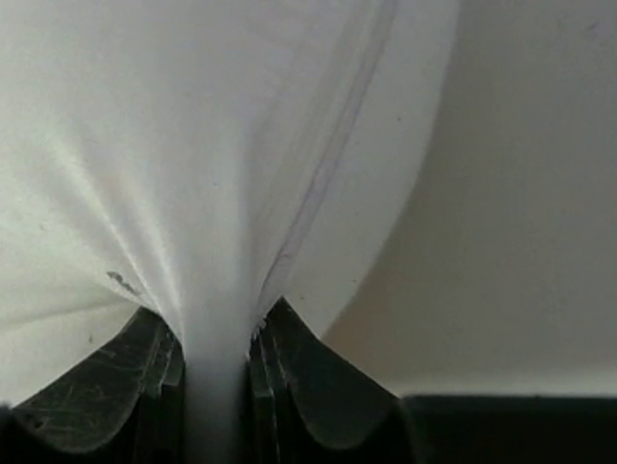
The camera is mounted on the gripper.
Q: distance between the spot at (287, 344) and the spot at (232, 356)? (in inches)
Answer: 0.4 in
Measure the spot at (284, 399) to the spot at (141, 296), straight line.
Options: 3.9 in | 0.8 in | 8.6 in | 1.8 in
Answer: 1.8 in
Determine whether the spot at (514, 35) is located at a distance greater than 27 in from the camera.
Options: Yes | No
Answer: No
how far away is the spot at (287, 344) from the camera in this shot
Options: 8.5 in | 0.9 in | 1.8 in | 3.9 in
Answer: 3.9 in
What's nearer the camera in this picture, the spot at (583, 176) or the spot at (232, 356)?
Options: the spot at (232, 356) | the spot at (583, 176)
Answer: the spot at (232, 356)
Find the depth of the spot at (612, 181).
Options: 52.3 in | 30.2 in | 17.5 in | 10.1 in
Answer: 10.1 in
Identify the one closer to the camera: the spot at (141, 296) or the spot at (284, 399).
Options: the spot at (141, 296) | the spot at (284, 399)
Answer: the spot at (284, 399)
